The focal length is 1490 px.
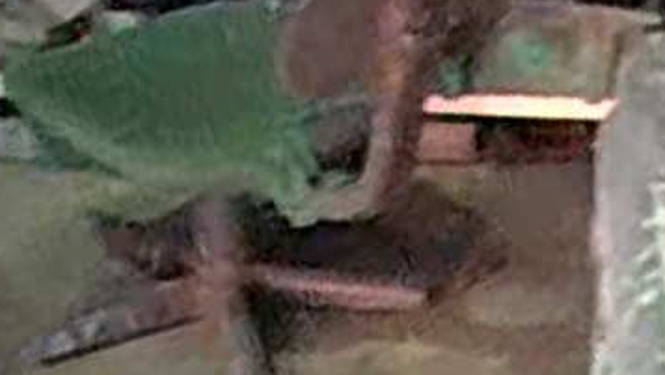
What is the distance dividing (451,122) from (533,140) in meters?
0.17

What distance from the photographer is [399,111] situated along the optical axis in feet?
5.27

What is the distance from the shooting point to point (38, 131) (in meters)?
2.27

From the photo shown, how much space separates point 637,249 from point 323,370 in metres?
0.96

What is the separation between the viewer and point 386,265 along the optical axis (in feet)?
6.60

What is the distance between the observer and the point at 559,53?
87.57 inches

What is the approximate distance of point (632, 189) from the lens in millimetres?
1152

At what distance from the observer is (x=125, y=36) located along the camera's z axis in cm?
222.3

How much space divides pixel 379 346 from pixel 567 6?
592 millimetres

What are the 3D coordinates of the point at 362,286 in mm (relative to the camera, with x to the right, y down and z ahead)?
(40, 133, 2004)

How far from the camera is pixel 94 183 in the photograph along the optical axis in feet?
7.36

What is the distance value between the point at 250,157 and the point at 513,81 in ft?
1.38

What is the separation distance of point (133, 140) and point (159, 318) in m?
0.35

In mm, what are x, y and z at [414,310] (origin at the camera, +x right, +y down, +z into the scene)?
(108, 162, 1951)

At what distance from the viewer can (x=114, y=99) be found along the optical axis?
2227mm

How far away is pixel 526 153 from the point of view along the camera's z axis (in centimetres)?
244.2

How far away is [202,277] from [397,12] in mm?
580

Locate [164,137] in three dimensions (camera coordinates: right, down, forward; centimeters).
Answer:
(-24.6, -7.4, 221.4)
